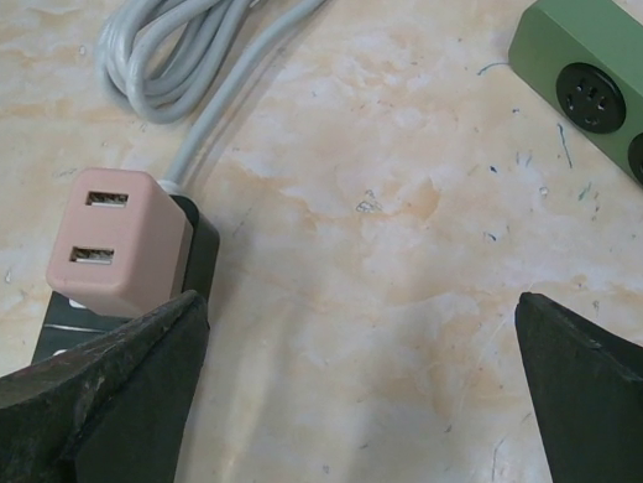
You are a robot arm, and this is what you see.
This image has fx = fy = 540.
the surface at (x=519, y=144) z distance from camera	250mm
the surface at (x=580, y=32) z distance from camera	215mm
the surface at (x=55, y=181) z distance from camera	259mm
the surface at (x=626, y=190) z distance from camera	238mm
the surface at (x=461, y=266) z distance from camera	233mm
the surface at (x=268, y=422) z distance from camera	217mm
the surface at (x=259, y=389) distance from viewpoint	222mm
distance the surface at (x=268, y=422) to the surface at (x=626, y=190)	192mm
